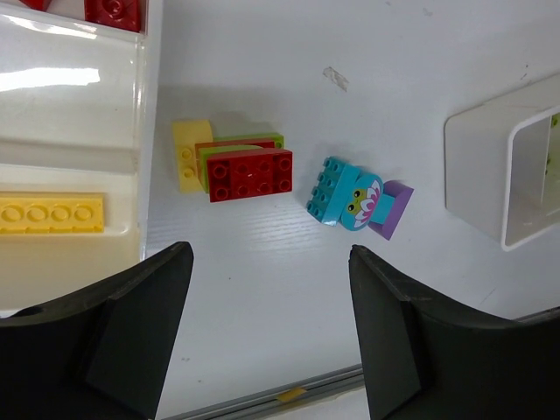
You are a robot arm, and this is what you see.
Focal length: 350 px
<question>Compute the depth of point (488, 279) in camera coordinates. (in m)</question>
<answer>0.54 metres.</answer>
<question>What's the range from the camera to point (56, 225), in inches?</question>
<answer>I'd say 11 inches.</answer>
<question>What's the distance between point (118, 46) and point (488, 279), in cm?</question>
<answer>About 58 centimetres, straight-line.</answer>
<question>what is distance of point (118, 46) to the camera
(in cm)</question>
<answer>Its depth is about 25 centimetres.</answer>
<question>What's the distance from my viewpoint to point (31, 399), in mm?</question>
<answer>Roughly 61 millimetres from the viewpoint.</answer>
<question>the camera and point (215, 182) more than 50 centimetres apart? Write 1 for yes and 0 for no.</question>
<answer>0</answer>
